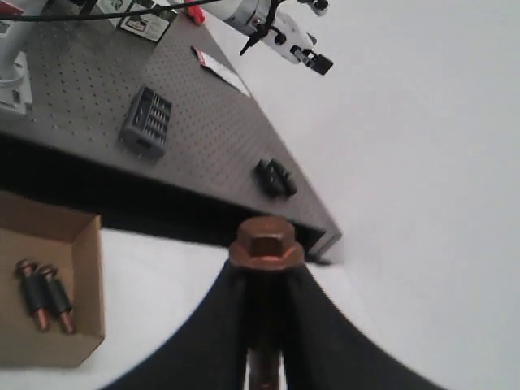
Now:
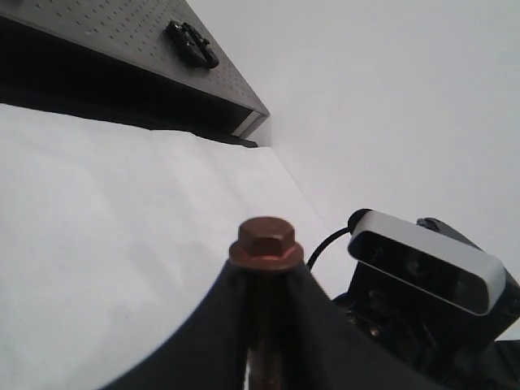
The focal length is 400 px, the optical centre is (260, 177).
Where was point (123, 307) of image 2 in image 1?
hidden
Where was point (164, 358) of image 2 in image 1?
on the gripper
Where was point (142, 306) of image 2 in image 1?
hidden
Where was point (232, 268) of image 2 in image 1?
on the gripper
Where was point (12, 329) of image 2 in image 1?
[161, 306]
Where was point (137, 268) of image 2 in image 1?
hidden
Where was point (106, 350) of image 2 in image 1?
hidden
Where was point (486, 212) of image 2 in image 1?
out of view
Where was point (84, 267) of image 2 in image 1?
[204, 278]
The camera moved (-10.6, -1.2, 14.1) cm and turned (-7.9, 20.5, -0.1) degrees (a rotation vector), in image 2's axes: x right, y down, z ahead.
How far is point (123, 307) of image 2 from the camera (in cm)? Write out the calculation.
Same point in image 1: hidden, so can't triangulate
Depth ≈ 33.2 cm
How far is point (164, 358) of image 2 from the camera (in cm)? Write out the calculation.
Same point in image 1: it moves with the camera, so can't triangulate
Depth ≈ 6.8 cm
